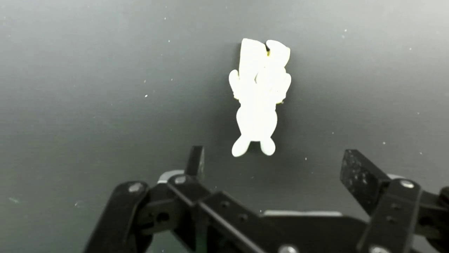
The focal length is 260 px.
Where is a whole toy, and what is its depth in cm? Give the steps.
Location: (258, 116)
Endpoints: (258, 41), (262, 152)
Size in the image = √((262 − 258)² + (152 − 41)²) = 111 px
Physical size ≈ 9.6 cm
Depth = focal length × physical size / size in the image = 260 × 9.6 / 111 = 22.5 cm
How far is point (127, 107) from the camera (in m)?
0.236
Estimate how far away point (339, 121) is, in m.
0.230
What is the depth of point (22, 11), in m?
0.214
